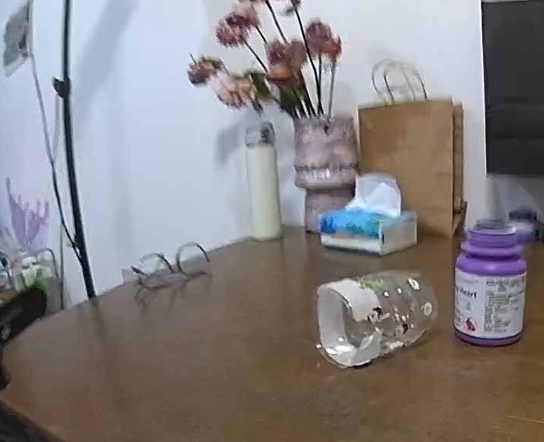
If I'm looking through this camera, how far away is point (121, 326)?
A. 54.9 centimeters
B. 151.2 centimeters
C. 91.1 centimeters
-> A
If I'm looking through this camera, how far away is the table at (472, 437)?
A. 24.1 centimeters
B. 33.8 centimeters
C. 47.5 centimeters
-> A
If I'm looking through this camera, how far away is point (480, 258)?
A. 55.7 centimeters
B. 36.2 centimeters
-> B
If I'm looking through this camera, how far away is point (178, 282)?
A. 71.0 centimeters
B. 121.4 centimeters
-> A
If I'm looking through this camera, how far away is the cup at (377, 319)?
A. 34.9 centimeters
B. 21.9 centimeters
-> A
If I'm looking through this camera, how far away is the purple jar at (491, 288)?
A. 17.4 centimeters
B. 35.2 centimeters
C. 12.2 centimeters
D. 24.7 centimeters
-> B
